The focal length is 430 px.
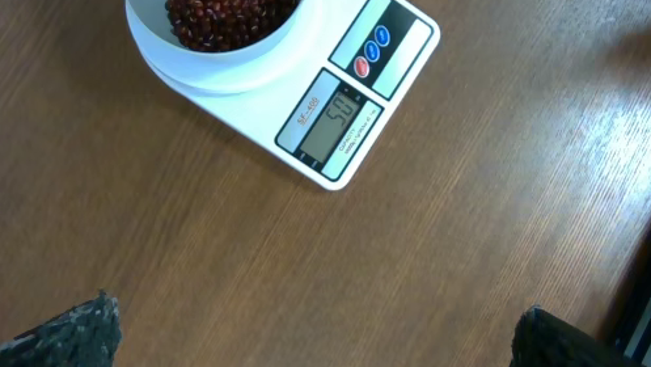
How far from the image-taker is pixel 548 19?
0.339 m

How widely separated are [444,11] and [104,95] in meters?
0.282

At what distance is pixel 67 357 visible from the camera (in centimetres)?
7.7

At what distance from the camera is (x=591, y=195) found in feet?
1.069

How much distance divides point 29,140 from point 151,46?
141 mm

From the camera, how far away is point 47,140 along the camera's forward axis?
335mm

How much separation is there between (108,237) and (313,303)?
16.6cm

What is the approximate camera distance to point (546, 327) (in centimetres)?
8.8

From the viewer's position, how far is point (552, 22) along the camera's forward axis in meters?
0.339

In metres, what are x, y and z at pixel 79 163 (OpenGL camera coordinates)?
(-0.195, 0.016, -0.333)

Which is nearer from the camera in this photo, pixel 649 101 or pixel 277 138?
pixel 277 138

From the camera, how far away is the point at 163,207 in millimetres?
328

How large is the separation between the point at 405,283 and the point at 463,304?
0.046 metres

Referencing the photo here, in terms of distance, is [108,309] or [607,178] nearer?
[108,309]

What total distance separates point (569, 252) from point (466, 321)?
94mm

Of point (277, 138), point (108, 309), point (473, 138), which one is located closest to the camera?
point (108, 309)

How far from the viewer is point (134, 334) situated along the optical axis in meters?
0.319

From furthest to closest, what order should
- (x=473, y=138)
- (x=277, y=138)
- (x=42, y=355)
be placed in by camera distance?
(x=473, y=138), (x=277, y=138), (x=42, y=355)

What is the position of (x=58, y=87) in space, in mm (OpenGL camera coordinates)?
(-217, 78, -339)

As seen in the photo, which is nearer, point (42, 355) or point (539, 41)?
point (42, 355)

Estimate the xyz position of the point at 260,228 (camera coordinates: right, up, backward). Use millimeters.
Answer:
(-50, -35, -326)

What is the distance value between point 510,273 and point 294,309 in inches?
6.49

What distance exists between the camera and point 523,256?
0.322 metres
